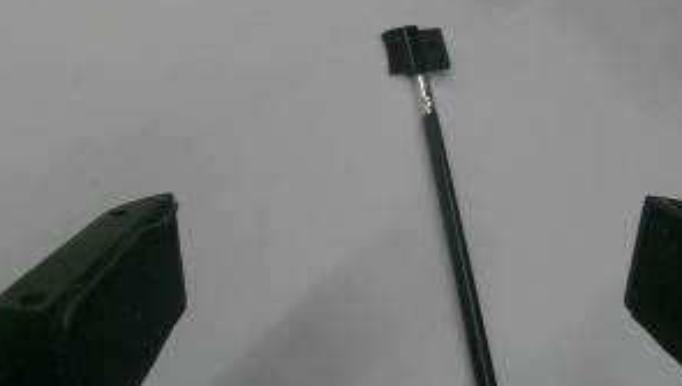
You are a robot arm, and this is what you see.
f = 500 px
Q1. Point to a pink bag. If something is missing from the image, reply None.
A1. None

Q2. Find the brush. Give the pixel, then the depth in inches. If something is missing from the image, reply None.
A2. x=454, y=246, 7 inches

